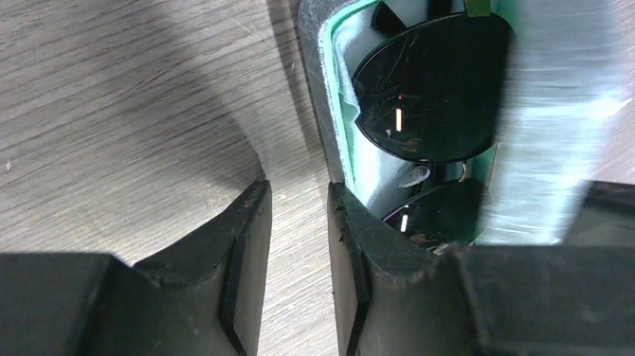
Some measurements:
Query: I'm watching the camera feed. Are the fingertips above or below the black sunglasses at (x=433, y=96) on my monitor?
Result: Below
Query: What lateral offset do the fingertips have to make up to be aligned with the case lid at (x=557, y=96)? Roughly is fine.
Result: 6 cm right
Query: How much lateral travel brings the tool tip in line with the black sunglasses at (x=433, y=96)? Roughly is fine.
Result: 4 cm right
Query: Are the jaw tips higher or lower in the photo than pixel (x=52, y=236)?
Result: Higher
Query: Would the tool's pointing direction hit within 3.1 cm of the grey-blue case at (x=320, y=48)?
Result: Nope
